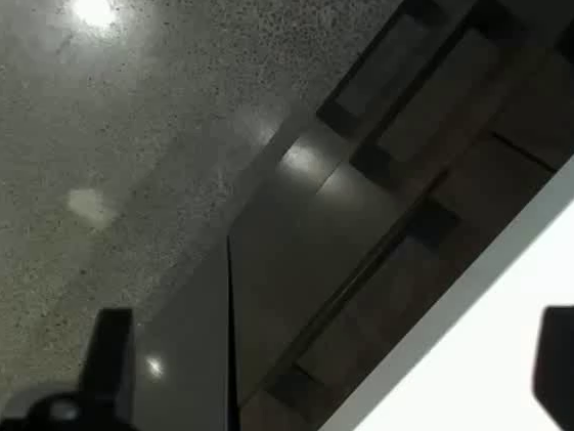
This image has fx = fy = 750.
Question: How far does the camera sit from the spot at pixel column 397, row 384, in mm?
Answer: 534 mm.

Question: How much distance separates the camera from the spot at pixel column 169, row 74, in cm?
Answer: 129.1 cm.

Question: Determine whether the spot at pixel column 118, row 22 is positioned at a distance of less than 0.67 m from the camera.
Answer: No.

